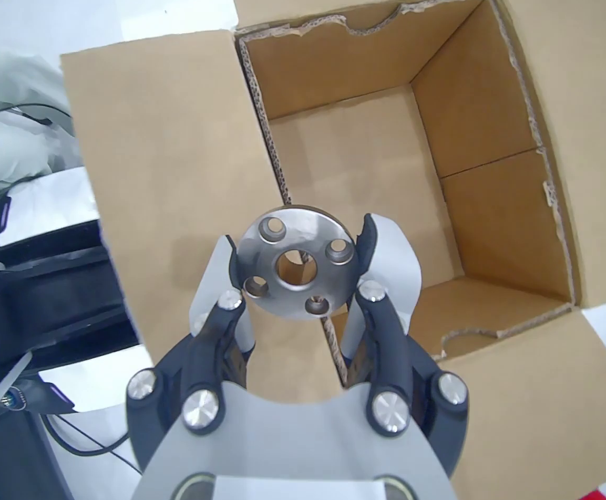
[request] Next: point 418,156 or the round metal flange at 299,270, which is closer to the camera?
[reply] the round metal flange at 299,270
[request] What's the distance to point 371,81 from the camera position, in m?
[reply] 0.298 m
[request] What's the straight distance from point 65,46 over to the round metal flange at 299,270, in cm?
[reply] 137.4 cm
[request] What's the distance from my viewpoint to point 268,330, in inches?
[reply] 7.3 in
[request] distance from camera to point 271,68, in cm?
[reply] 22.2 cm
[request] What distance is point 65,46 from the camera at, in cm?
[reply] 81.2 cm
